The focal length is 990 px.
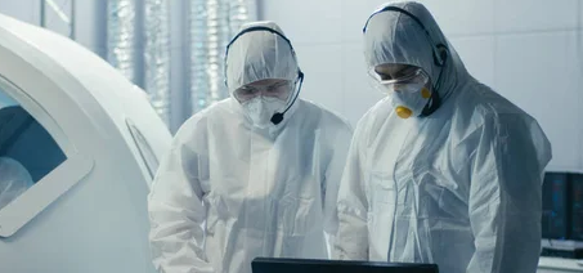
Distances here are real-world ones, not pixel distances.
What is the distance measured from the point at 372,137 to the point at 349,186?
15 cm

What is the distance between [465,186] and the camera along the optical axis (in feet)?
8.02

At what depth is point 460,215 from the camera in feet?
8.15

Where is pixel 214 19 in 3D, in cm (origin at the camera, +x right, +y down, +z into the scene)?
(-47, -70, 599)

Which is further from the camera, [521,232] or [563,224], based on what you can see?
[563,224]

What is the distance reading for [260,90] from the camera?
115 inches

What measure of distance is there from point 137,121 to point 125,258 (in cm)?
74

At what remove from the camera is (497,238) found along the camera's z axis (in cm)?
229

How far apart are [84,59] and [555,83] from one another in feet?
8.12

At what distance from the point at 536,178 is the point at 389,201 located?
0.41 m

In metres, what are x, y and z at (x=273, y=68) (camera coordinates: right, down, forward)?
(-0.05, -0.20, 2.90)

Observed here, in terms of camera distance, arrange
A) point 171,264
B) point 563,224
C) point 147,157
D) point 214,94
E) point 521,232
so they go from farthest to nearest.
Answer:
point 214,94 → point 563,224 → point 147,157 → point 171,264 → point 521,232

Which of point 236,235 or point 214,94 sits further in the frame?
point 214,94

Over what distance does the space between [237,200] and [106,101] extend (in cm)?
86

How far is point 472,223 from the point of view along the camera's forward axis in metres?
2.38

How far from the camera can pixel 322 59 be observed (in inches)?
238

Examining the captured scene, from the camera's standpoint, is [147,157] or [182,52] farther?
[182,52]

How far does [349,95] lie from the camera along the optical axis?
5.89 meters

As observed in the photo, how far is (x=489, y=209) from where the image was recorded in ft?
7.60

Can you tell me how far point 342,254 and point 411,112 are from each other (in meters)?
0.47

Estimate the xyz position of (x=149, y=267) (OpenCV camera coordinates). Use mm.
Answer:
(-475, 438, 3322)

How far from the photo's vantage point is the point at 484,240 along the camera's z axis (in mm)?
2312

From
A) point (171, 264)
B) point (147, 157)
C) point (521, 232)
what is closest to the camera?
point (521, 232)
